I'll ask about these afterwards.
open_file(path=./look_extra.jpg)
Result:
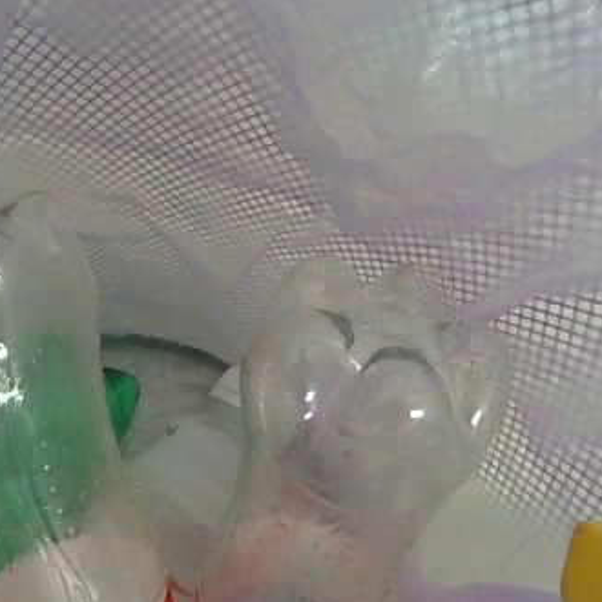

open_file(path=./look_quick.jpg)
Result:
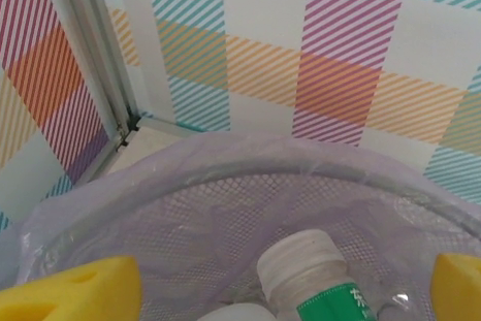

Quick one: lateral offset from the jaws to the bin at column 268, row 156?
0.7 cm left
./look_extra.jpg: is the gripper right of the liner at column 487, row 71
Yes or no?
no
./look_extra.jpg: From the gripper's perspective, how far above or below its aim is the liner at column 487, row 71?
5.5 cm up
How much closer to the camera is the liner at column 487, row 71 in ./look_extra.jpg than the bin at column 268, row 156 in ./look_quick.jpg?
8.7 cm
